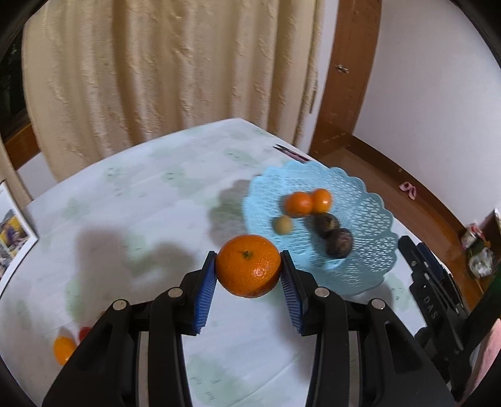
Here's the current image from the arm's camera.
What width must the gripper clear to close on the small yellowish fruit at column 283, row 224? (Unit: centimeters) 2.8 cm
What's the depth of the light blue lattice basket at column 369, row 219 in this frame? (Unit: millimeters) 256 mm
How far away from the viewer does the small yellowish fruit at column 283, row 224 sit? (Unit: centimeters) 25.0 cm
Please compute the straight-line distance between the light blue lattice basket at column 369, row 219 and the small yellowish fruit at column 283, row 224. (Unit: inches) 5.6 in
